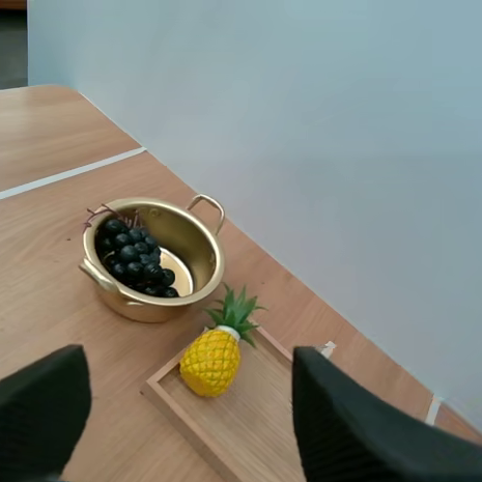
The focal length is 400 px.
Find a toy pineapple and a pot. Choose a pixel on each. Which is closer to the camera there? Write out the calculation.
Toy pineapple: at (210, 362), depth: about 39.9 cm
Pot: at (193, 253), depth: about 54.3 cm
Compare the depths: 39.9 < 54.3
Answer: toy pineapple
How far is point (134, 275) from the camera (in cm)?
44.8
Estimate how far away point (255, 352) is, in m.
0.496
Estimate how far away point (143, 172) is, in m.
0.664
